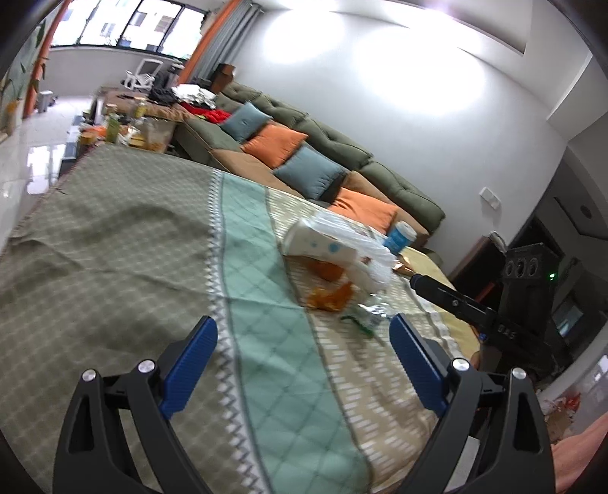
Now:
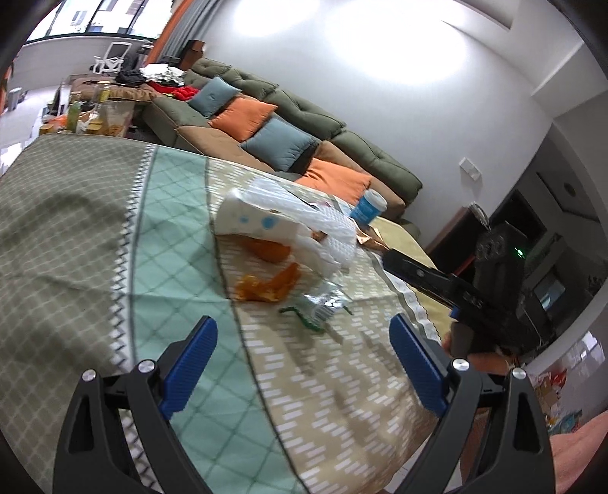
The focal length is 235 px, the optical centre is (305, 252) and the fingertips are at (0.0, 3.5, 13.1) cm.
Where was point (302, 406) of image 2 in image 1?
[360, 391]
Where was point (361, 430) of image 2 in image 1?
[402, 415]
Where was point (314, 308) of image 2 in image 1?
[369, 316]
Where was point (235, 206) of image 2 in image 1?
[306, 233]
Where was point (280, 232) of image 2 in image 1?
[342, 256]
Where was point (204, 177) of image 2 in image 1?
[266, 205]
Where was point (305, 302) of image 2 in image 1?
[362, 312]
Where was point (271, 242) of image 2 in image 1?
[331, 264]
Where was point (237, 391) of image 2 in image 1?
[314, 377]
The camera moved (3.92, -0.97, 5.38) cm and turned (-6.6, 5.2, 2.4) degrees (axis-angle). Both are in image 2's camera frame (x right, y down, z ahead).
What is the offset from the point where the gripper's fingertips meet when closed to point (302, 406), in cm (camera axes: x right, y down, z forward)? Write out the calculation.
Same point in image 1: (360, 391)
Lens distortion: large, but it mostly cancels out here
Corrected for the turn = (360, 391) rotated by (6.6, -5.2, -2.4) degrees = (340, 353)
Parallax in y = 353 − 406 = -53 px
Pixels from centre = 353 − 252 = 101 px
Depth = (focal length × move down − pixels from centre × move ahead) ÷ parallax = (235 × (-0.97) − 101 × 5.38) ÷ (-53) = (-227.95 − 543.38) ÷ (-53) = -771.33 ÷ (-53) = 14.6 cm
Right of the camera ≈ -0.2 cm
Down from the camera ≈ 11.3 cm
Offset = (right, down, depth) − fingertips = (-0.2, 11.3, 14.6) − (0.0, 3.5, 13.1) = (-0.2, 7.8, 1.5) cm
Would closing now pinch that exact spot? no
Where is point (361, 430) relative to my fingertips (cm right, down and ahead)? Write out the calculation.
Same point in image 1: (402, 415)
Lens distortion: large, but it mostly cancels out here
Corrected for the turn = (402, 415) rotated by (6.6, -5.2, -2.4) degrees = (378, 370)
Parallax in y = 370 − 430 = -60 px
Pixels from centre = 370 − 252 = 118 px
Depth = (focal length × move down − pixels from centre × move ahead) ÷ parallax = (235 × (-0.97) − 118 × 5.38) ÷ (-60) = (-227.95 − 634.84) ÷ (-60) = -862.79 ÷ (-60) = 14.4 cm
Right of the camera ≈ 4.5 cm
Down from the camera ≈ 14.2 cm
Offset = (right, down, depth) − fingertips = (4.5, 14.2, 14.4) − (0.0, 3.5, 13.1) = (4.5, 10.7, 1.3) cm
Would closing now pinch that exact spot? no
